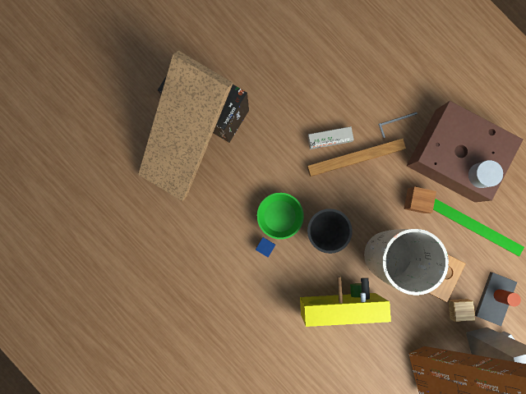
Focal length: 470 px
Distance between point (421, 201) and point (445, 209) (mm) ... 65
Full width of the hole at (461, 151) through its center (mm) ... 22
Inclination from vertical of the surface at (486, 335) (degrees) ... 0
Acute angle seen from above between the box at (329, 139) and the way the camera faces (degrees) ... 76
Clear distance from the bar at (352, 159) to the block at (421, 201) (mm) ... 68
